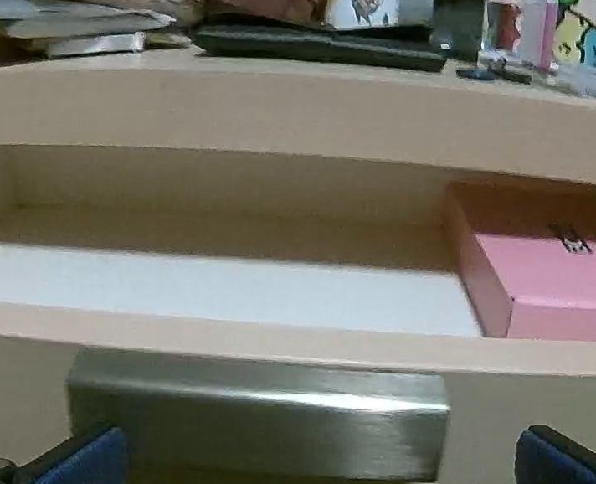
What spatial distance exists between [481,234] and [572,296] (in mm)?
88

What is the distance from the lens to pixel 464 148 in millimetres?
345

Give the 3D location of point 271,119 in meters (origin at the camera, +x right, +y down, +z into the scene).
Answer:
(-0.015, -0.069, 0.345)

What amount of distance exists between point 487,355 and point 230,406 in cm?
7.6

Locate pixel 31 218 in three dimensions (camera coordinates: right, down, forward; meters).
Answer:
(-0.216, -0.021, 0.474)

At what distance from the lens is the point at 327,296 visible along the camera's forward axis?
0.387m

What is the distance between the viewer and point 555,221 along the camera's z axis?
0.418 meters

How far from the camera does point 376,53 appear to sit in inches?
15.22

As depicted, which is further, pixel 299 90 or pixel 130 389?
pixel 299 90

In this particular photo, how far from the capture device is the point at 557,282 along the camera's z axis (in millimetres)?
327

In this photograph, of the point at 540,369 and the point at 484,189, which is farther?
the point at 484,189

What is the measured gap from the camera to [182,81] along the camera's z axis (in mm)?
338

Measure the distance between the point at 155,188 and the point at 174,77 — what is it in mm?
166

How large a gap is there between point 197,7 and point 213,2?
0.014m

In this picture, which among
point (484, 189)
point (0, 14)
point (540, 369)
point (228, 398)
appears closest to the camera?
point (228, 398)

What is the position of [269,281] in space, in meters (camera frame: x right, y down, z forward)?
(-0.019, 0.025, 0.402)

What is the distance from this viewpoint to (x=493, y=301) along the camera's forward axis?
1.121ft

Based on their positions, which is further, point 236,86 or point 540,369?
point 236,86

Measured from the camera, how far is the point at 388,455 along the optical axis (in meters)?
0.127

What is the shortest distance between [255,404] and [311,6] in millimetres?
424

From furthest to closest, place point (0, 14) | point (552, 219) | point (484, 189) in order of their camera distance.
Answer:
1. point (484, 189)
2. point (552, 219)
3. point (0, 14)

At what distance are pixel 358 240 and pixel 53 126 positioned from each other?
23.3cm

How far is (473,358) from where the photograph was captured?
0.525ft
